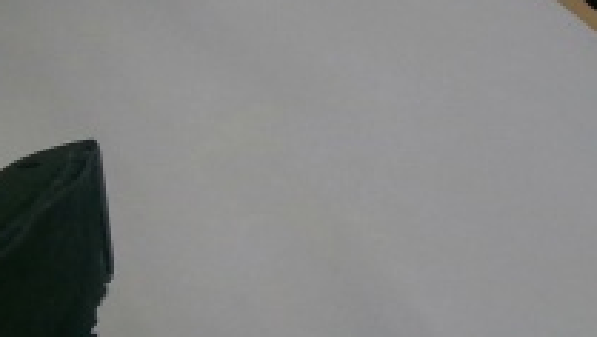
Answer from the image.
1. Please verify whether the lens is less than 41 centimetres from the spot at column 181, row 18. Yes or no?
yes
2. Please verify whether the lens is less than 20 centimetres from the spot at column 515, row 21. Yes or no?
no
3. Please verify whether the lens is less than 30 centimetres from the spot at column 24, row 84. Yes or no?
yes
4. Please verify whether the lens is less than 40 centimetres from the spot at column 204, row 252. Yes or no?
yes
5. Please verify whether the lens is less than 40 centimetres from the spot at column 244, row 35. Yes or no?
yes
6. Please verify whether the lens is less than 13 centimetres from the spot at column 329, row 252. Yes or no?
no
